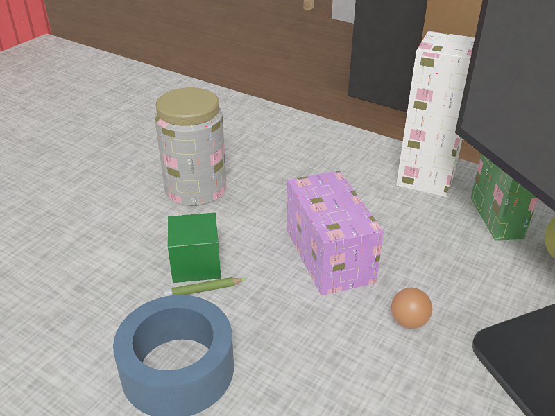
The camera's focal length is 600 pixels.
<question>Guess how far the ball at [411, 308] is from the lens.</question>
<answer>It's about 61.4 cm away.</answer>
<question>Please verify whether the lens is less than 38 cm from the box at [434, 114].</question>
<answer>no</answer>
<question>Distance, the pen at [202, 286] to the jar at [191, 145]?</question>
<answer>My estimate is 18.2 cm.</answer>
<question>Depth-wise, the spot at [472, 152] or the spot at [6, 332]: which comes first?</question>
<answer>Looks like the spot at [6, 332].</answer>
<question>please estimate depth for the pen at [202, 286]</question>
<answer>About 67.6 cm from the camera.</answer>
